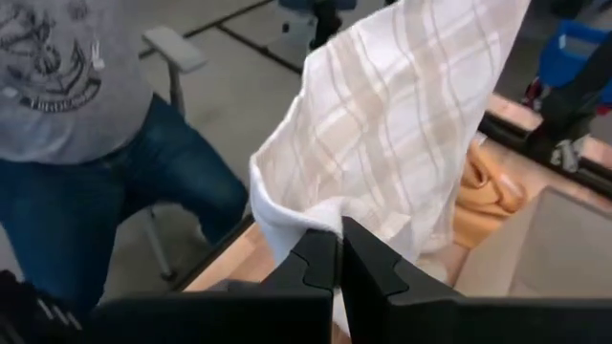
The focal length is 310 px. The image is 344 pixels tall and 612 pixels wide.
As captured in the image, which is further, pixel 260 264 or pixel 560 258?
pixel 260 264

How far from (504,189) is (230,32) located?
8.036ft

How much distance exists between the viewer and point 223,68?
219.3cm

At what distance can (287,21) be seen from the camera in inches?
103.58

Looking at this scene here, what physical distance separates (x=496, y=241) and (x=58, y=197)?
3.004 feet

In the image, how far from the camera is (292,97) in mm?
2057

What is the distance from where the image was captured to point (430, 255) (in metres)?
0.53

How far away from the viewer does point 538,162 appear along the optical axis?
26.57 inches

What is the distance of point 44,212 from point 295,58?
1.95 metres

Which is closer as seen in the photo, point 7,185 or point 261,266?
point 261,266

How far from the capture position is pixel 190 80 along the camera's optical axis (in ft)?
6.84

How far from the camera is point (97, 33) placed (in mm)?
665

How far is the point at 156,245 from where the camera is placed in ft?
3.82

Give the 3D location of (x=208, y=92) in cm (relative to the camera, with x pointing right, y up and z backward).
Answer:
(-63.9, 53.9, -202.7)

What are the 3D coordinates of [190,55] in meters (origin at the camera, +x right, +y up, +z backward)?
(-0.356, 0.366, -0.950)

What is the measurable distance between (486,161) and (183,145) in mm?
753
